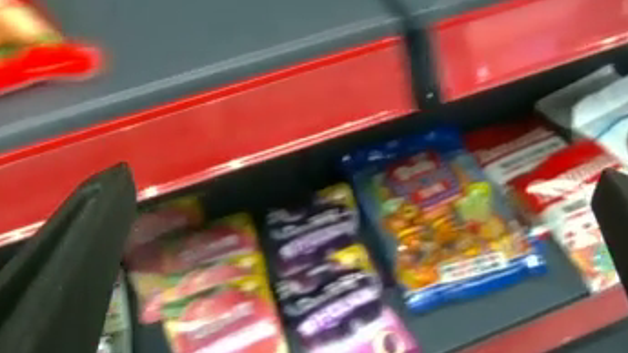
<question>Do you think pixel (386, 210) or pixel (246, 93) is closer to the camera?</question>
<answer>pixel (246, 93)</answer>
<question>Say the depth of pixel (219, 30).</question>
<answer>Somewhere near 31.4 cm.</answer>
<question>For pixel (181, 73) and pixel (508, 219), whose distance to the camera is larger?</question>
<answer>It's pixel (508, 219).</answer>
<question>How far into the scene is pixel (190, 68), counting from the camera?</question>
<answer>Estimated at 29.0 cm.</answer>
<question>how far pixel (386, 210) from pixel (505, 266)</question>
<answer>I'd say 14.7 cm.</answer>
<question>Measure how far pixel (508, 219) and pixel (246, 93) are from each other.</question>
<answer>They're about 48.2 cm apart.</answer>
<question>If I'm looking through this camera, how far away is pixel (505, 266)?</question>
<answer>About 63.9 cm from the camera.</answer>
